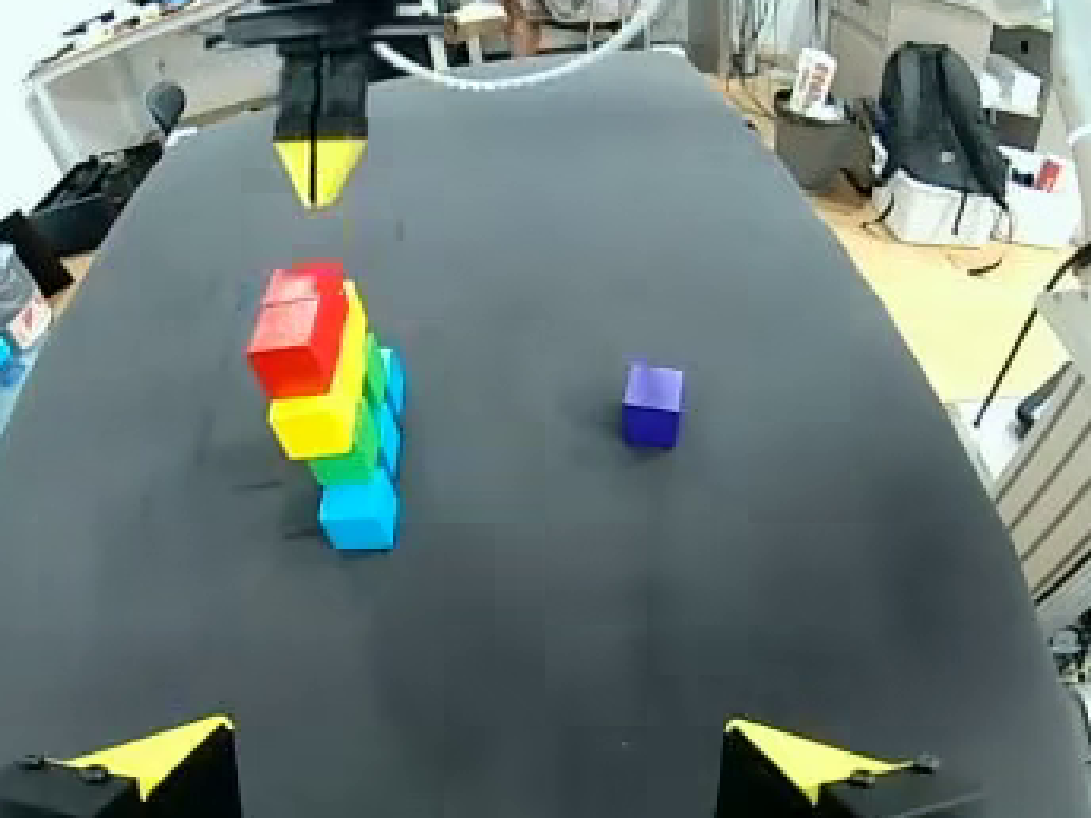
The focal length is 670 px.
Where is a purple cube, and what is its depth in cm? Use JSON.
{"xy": [651, 407], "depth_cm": 33.0}
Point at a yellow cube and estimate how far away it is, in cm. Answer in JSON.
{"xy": [312, 426], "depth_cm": 28.6}
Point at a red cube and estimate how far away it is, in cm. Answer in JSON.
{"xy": [293, 353], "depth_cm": 26.5}
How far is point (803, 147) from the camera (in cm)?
163.3
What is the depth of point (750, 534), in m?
0.31
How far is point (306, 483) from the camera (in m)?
0.37
